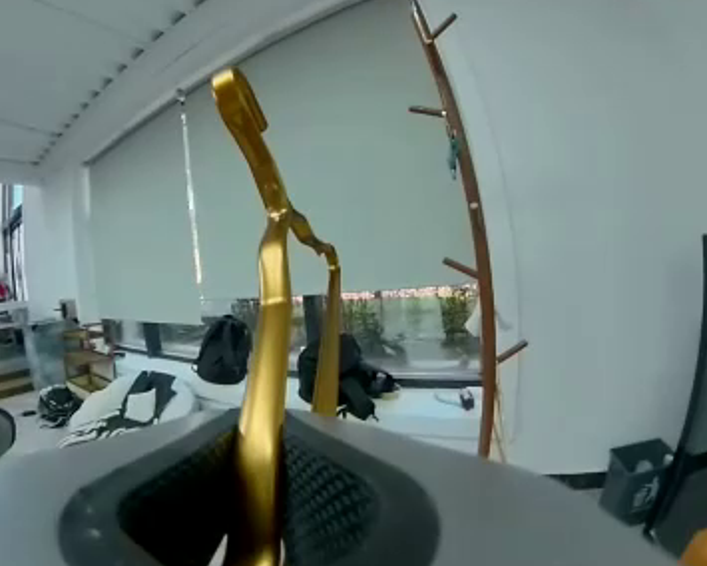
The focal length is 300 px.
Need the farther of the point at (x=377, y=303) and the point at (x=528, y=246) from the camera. The point at (x=377, y=303) is further away.
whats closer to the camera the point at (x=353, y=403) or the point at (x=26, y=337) The point at (x=353, y=403) sits closer.
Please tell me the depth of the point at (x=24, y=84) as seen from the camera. That's 3.9 ft.
